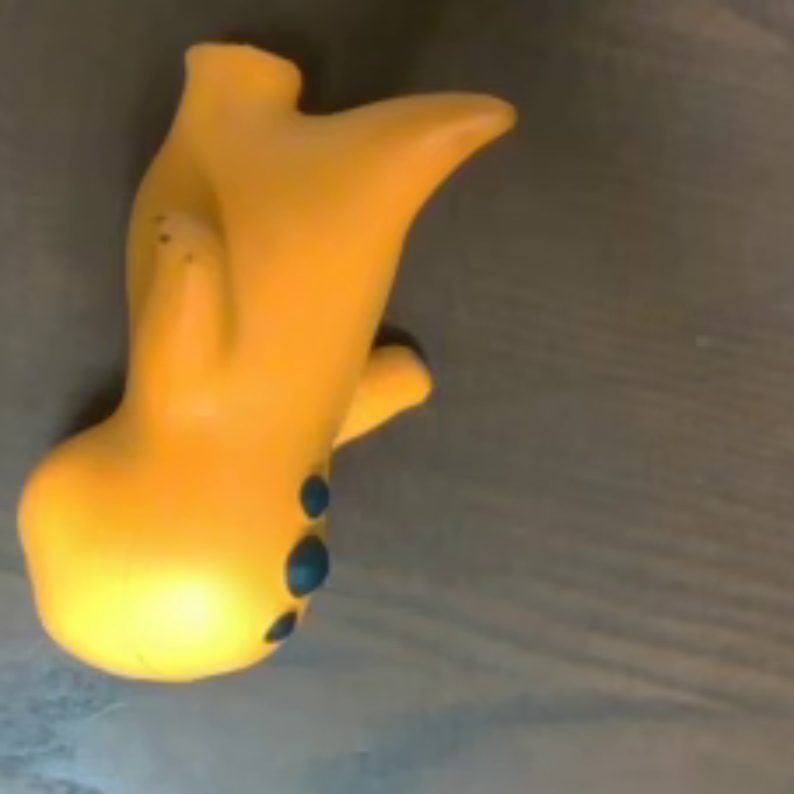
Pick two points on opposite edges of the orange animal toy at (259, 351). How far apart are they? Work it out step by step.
Real size: about 12.9 cm
Opposite edges: (138, 677), (349, 114)
Apparent size = sqrt((349 - 138)^2 + (677 - 114)^2) = 601 px
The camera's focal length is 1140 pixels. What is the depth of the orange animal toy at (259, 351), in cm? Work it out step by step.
Distance = focal length * real size / apparent size = 1140 * 12.9 / 601 = 24.5 cm
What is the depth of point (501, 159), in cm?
30.4
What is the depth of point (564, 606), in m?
0.309
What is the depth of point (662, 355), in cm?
31.1
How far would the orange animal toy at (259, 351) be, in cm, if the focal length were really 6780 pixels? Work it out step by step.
Distance = focal length * real size / apparent size = 6780 * 12.9 / 601 = 145.5 cm
